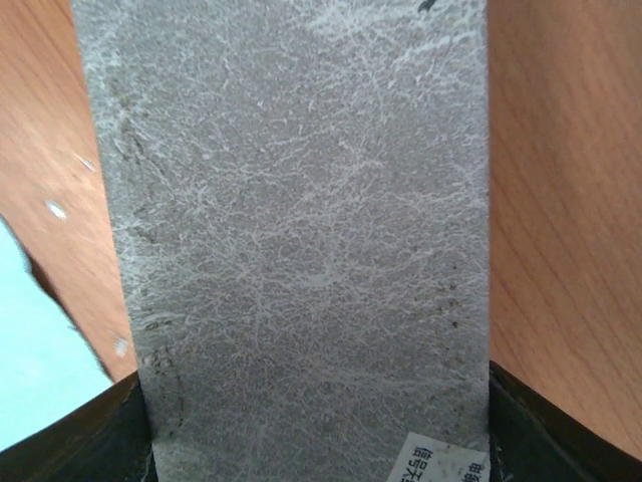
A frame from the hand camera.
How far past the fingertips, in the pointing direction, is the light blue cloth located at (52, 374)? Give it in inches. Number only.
1.1
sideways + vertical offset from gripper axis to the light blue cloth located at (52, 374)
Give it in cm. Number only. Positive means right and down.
(-9.5, 3.1)
